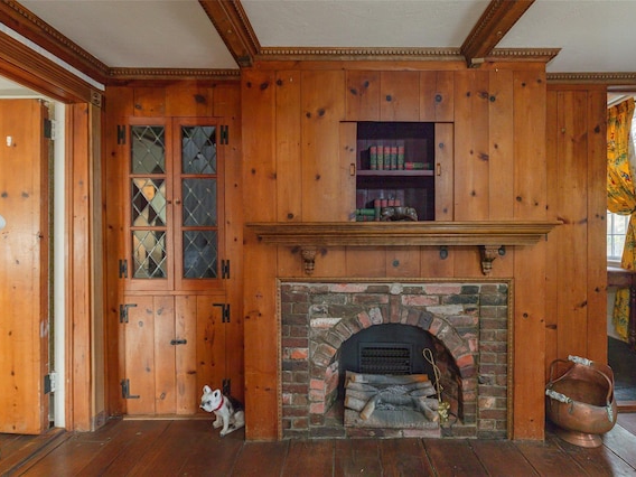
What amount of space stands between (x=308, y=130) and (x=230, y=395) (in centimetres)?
181

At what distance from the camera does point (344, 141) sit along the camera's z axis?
2.10 metres

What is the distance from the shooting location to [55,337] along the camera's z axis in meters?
2.35

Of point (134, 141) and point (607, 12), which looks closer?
point (607, 12)

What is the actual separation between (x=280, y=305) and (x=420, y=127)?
4.62ft

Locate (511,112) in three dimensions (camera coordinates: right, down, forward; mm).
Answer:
(1148, -747, 2069)

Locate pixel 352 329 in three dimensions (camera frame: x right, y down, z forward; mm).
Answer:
(210, 553, 2153)

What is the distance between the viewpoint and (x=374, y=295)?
2.13 m

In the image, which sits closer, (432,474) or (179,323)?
(432,474)

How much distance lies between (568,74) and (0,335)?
4.02m

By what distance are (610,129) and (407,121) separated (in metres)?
2.88

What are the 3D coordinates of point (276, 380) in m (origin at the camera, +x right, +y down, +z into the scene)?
(-0.25, 0.85, 2.16)

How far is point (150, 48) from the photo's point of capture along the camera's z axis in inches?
83.1

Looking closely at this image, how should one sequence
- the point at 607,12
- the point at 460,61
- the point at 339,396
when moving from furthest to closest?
the point at 339,396
the point at 460,61
the point at 607,12

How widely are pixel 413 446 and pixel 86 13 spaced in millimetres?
2859

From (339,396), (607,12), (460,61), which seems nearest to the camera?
(607,12)

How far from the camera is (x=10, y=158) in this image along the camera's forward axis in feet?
7.55

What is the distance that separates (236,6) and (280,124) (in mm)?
648

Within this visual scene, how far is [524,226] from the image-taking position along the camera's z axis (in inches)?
75.5

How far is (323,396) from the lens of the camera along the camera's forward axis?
216 centimetres

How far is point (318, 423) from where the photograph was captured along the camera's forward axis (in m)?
2.16

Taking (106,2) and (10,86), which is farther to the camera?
(10,86)

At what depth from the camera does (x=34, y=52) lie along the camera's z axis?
1.92 m
